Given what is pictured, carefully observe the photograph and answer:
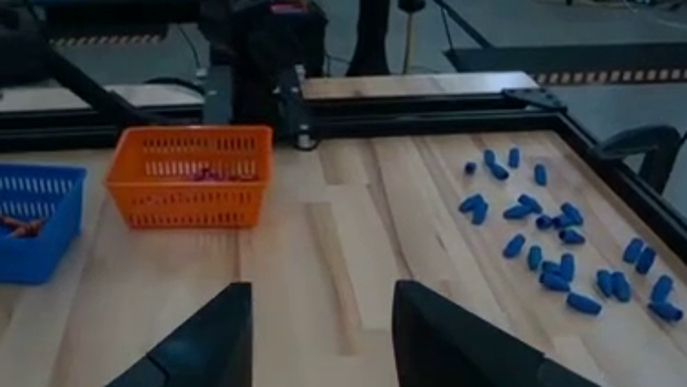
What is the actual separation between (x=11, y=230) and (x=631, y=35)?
3786 mm

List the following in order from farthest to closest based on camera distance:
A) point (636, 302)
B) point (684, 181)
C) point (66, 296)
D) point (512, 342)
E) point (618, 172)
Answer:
point (684, 181) > point (618, 172) > point (636, 302) > point (66, 296) > point (512, 342)

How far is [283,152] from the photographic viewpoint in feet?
2.232

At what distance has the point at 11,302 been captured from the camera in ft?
1.473

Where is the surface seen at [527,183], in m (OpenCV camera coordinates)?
(0.189, -0.010, 0.654)

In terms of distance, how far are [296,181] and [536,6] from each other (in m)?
3.867

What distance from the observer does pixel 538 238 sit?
574 mm

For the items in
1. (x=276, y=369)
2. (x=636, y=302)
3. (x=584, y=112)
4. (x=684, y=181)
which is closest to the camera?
(x=276, y=369)

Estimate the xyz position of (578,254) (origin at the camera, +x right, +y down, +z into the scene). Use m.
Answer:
(0.205, 0.055, 0.556)

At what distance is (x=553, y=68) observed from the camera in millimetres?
3176

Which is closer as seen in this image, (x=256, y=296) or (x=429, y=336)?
(x=429, y=336)

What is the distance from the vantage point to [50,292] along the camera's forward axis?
46.3 cm

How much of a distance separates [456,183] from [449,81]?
248 mm

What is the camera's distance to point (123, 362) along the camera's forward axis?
41.0 centimetres

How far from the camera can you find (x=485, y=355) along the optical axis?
7.8 cm

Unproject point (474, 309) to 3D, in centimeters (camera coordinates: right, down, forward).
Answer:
(10.2, 9.2, 48.9)

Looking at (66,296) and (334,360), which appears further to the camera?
(66,296)

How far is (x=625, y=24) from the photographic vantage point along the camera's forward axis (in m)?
3.794

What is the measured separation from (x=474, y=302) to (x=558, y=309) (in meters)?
0.065

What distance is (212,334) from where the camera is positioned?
80 mm

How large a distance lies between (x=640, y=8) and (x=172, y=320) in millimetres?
4349

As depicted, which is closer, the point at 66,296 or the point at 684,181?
the point at 66,296

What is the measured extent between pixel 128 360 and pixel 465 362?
1.280ft
